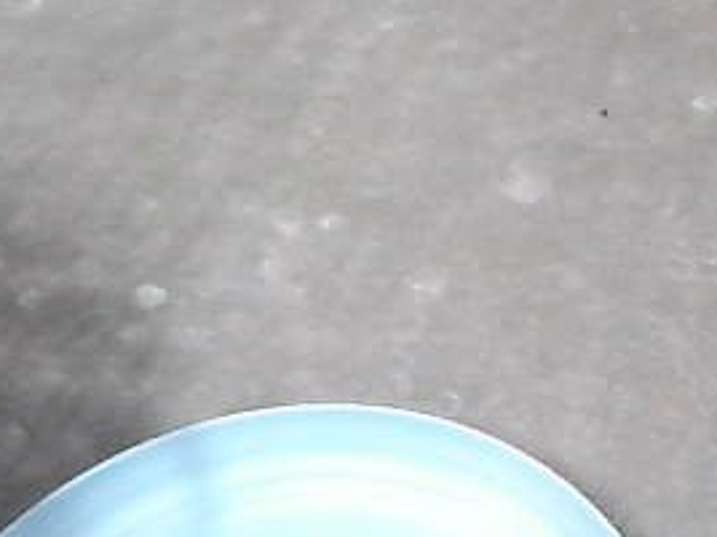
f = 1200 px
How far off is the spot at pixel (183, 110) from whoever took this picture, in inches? around 20.9 in
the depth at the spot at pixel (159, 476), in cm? around 35.3 cm
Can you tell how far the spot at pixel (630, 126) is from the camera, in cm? around 47.9 cm
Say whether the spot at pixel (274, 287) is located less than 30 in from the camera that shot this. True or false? true
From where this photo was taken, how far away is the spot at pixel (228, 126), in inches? around 20.3 in
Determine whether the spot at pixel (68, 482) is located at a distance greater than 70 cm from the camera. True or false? false
